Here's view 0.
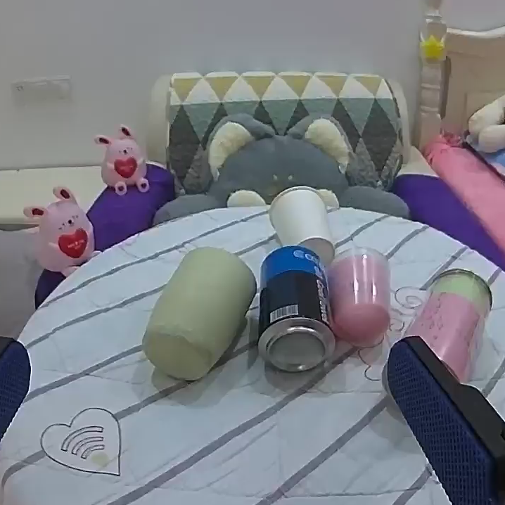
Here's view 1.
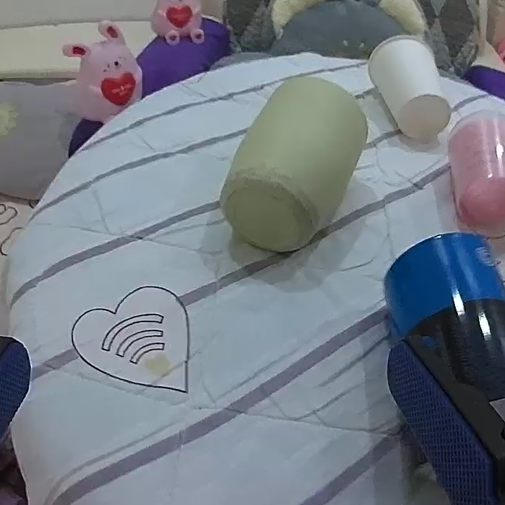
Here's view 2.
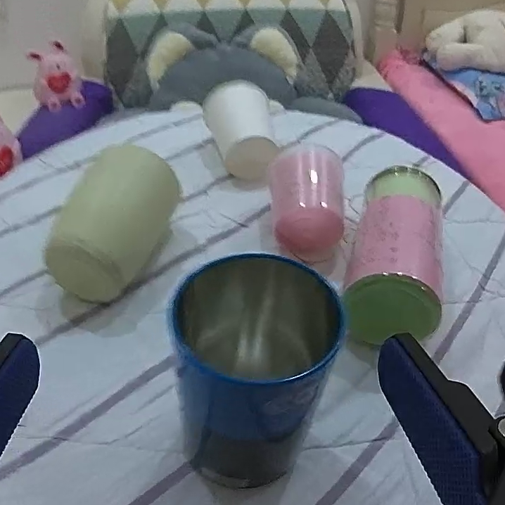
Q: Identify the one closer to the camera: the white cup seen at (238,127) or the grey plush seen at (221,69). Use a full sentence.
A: Measured from the camera, the closer of the white cup seen at (238,127) and the grey plush seen at (221,69) is the white cup.
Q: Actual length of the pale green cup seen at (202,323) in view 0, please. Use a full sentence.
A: The length of the pale green cup seen at (202,323) in view 0 is about 119 millimetres.
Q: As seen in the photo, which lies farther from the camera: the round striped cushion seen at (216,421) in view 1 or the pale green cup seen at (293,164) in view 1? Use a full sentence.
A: Checking the round striped cushion seen at (216,421) in view 1 against the pale green cup seen at (293,164) in view 1, the farther from the camera turns out to be the pale green cup.
